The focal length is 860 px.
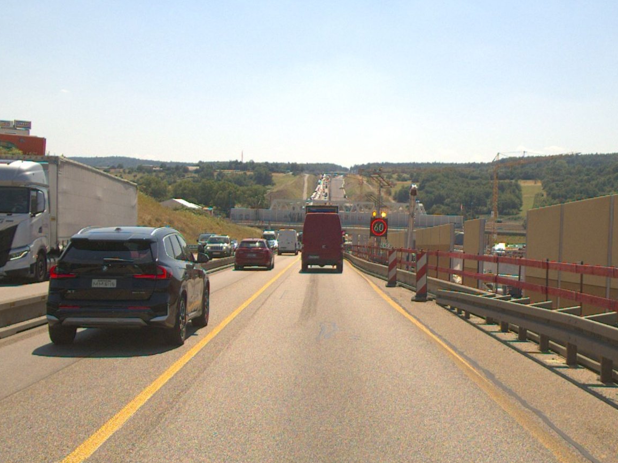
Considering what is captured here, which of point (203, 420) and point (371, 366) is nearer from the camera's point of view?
point (203, 420)

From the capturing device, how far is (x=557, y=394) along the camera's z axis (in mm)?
8451

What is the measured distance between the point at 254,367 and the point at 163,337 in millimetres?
1893

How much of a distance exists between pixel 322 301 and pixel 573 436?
14.0m

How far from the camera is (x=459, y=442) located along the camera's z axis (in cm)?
642

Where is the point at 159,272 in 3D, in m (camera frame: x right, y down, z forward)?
(-1.92, 0.51, 11.17)

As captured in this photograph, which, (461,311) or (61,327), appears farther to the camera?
(461,311)

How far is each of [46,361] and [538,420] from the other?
240 inches

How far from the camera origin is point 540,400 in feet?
26.9

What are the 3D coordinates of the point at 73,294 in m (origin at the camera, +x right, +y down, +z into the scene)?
(-2.96, 0.76, 10.97)

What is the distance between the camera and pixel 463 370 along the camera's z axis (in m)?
10.1

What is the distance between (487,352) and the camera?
11.6 metres

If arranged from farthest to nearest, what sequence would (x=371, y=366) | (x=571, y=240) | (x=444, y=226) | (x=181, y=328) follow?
(x=444, y=226)
(x=571, y=240)
(x=181, y=328)
(x=371, y=366)

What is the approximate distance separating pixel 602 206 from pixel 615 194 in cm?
106

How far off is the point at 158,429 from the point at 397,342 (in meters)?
6.43

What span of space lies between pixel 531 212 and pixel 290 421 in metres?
27.6

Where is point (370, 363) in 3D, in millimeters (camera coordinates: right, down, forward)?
(748, 1538, 10502)

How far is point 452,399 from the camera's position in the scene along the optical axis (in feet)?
26.8

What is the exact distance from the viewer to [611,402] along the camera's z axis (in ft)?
26.8

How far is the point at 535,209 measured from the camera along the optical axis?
32.5m

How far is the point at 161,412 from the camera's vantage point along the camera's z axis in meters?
7.53

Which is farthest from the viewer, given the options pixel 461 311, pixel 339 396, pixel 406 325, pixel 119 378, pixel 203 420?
pixel 461 311

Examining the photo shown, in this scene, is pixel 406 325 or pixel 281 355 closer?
pixel 281 355
